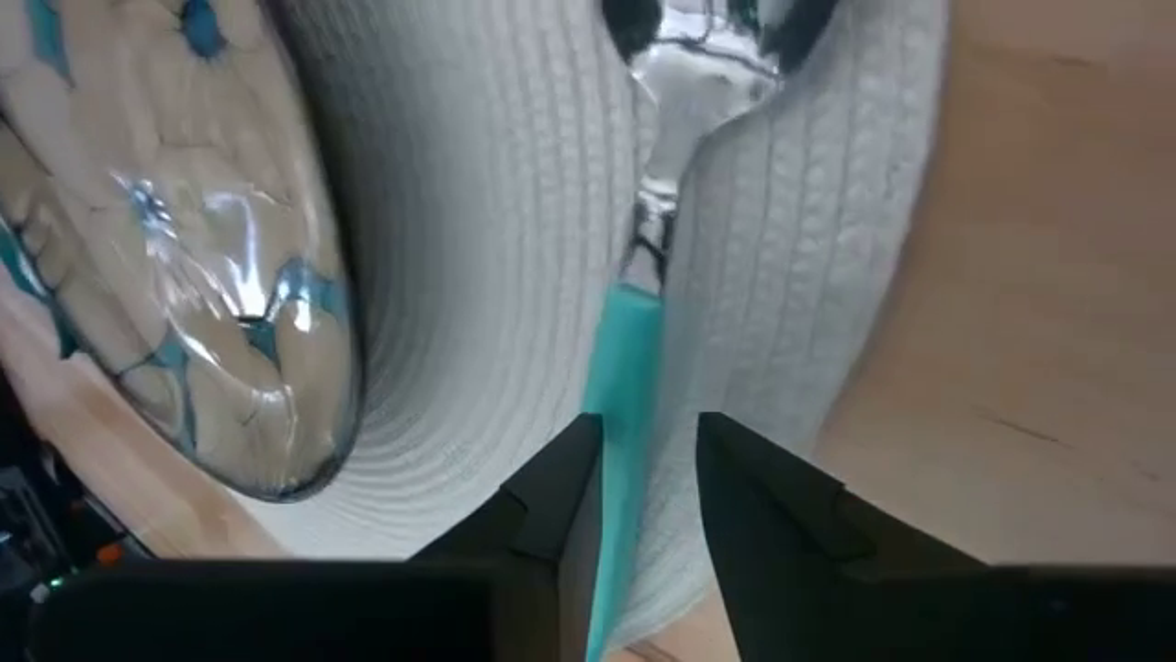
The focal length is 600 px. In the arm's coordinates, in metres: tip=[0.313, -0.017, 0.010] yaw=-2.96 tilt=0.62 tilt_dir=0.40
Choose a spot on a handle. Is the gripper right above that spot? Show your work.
Handle: pixel (627, 352)
Going straight down, the gripper lands at: (657, 427)
Gap right in the image ≈ -0.007 m
Gap up in the image ≈ 0.014 m
Image right, in the arm's axes = (cos(yaw), sin(yaw)) = (cos(-2.96), sin(-2.96)) = (-0.984, -0.181)
Image up, in the arm's axes = (-sin(yaw), cos(yaw)) = (0.181, -0.984)
Move = gap right × image right + gap up × image up = -0.007 × (-0.984, -0.181) + 0.014 × (0.181, -0.984) = (0.009, -0.013) m
Goal = tip + move = (0.313, -0.017) + (0.009, -0.013) = (0.322, -0.030) m
Length of the move = √(0.009² + (-0.013)²) = 0.016 m
Lined up (within 0.02 m)? 0.016 < 0.02, so yes
